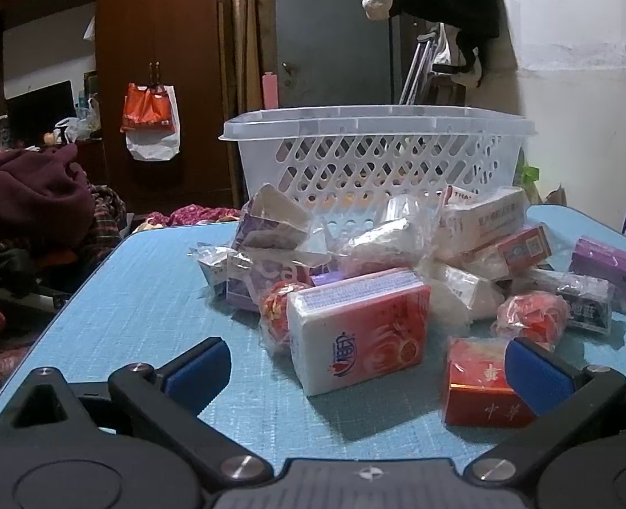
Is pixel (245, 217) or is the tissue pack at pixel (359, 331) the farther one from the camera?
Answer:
pixel (245, 217)
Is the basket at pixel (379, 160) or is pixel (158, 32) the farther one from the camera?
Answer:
pixel (158, 32)
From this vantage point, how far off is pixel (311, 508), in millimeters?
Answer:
roughly 53 millimeters
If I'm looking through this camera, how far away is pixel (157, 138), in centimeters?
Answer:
roughly 229.1 centimeters
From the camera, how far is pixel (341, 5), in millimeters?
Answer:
roughly 2443 millimeters
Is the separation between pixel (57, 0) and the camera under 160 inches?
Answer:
yep
